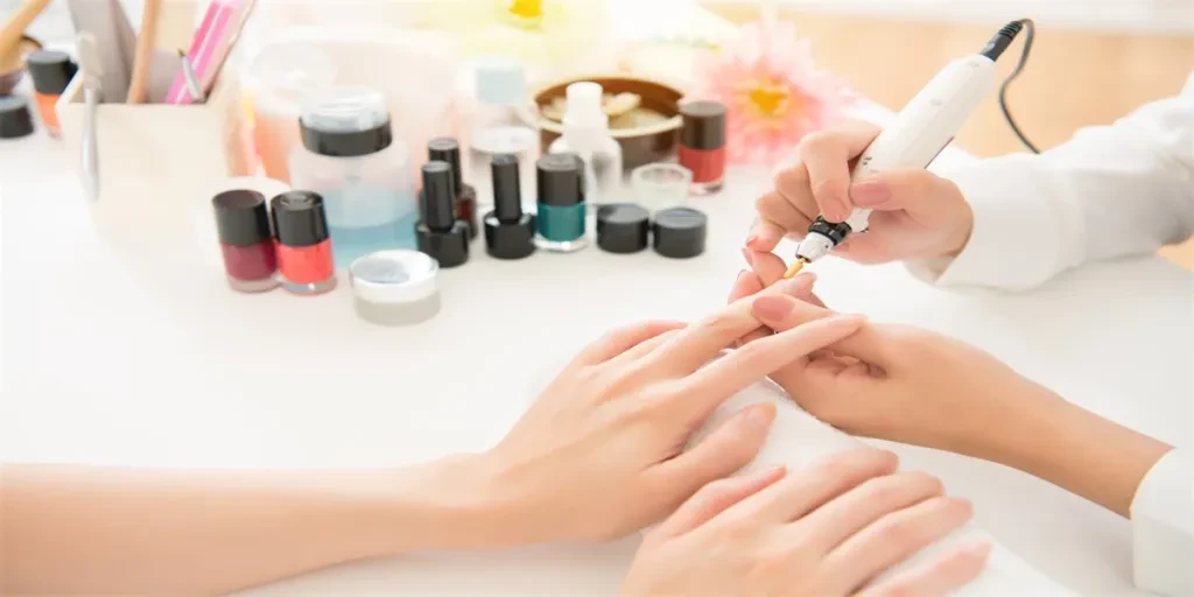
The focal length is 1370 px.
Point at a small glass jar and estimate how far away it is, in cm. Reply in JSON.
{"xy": [356, 171], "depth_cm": 86.3}
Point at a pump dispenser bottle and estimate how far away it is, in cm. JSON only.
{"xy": [591, 142], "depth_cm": 92.4}
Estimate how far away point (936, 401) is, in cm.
66.4
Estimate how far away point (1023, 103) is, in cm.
128.4
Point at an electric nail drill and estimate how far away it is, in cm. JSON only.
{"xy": [914, 135], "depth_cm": 72.9}
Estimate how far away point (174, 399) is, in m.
0.74
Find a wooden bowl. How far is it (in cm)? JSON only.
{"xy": [630, 138], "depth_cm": 94.8}
